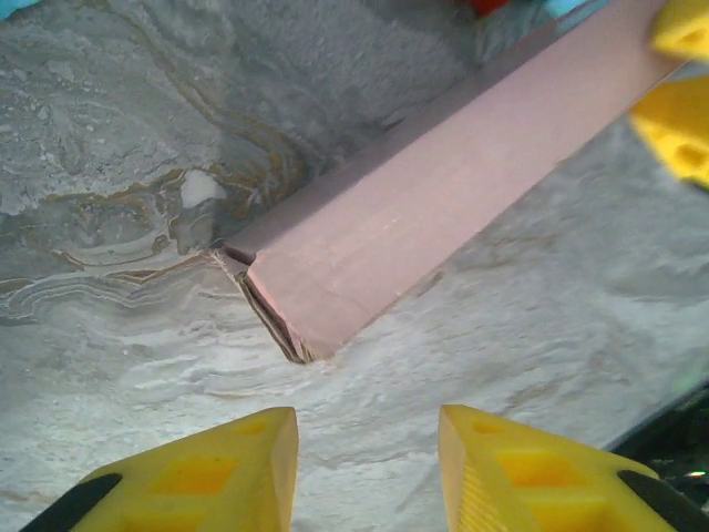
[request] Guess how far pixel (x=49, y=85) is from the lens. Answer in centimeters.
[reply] 19.0
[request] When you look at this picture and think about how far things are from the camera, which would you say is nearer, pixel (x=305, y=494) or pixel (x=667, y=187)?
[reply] pixel (x=305, y=494)
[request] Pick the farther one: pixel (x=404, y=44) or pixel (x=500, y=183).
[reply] pixel (x=404, y=44)
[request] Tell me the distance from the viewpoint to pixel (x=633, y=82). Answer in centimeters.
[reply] 13.7
